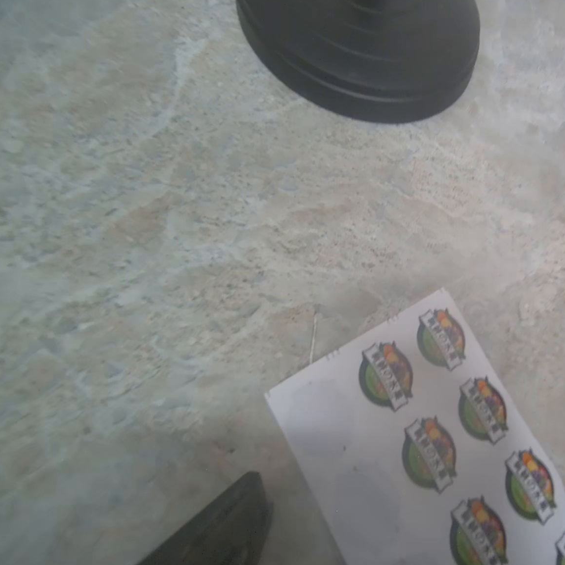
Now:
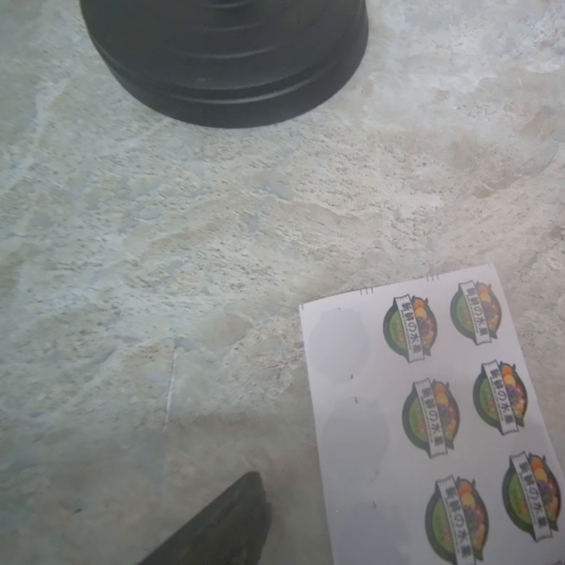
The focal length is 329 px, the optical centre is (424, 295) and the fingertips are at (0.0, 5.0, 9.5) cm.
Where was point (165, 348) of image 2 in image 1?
[306, 312]
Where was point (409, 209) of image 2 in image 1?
[508, 222]
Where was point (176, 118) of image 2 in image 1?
[310, 100]
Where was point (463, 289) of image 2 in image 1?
[552, 297]
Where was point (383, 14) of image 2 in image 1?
[485, 46]
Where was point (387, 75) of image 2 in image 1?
[489, 101]
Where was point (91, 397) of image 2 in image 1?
[240, 348]
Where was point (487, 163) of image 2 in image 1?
out of view
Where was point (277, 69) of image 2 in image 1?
[408, 77]
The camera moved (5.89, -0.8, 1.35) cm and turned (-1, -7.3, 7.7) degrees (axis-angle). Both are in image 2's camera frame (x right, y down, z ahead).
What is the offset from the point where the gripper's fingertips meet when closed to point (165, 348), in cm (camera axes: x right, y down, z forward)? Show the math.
In image 1: (306, 312)
Lens distortion: small
With the camera's turn undone = (306, 312) rotated by (1, 7.3, -7.7) degrees = (354, 318)
Shift in x = 354 - 165 = 189 px
Pixels from centre = 354 - 424 = -70 px
Depth = (focal length * move right - pixels from centre * move ahead) / shift = (329 * 5.89 - (-70) * 1.35) / 189 = (1937.81 - (-94.5)) / 189 = 2032.31 / 189 = 10.8 cm
Right of the camera = (x - centre x) * depth / focal length = (165 - 424) * 10.8 / 329 = -8.5 cm
Down from the camera = (y - centre y) * depth / focal length = (348 - 295) * 10.8 / 329 = 1.7 cm
Offset = (right, down, depth) - fingertips = (-8.5, 1.7, 10.8) - (0.0, 5.0, 9.5) = (-8.5, -3.3, 1.3) cm
Is that point where the fingertips would close? no
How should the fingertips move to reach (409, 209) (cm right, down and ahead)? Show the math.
In image 1: (508, 222)
Lens distortion: small
With the camera's turn undone = (508, 222) rotated by (1, 7.3, -7.7) degrees = (543, 199)
Shift in x = 543 - 409 = 134 px
Pixels from centre = 543 - 424 = 119 px
Depth = (focal length * move right - pixels from centre * move ahead) / shift = (329 * 5.89 - 119 * 1.35) / 134 = (1937.81 - 160.65) / 134 = 1777.16 / 134 = 13.3 cm
Right of the camera ~ -0.6 cm
Down from the camera ~ -3.3 cm
Offset = (right, down, depth) - fingertips = (-0.6, -3.3, 13.3) - (0.0, 5.0, 9.5) = (-0.6, -8.3, 3.8) cm
Is that point where the fingertips would close? no
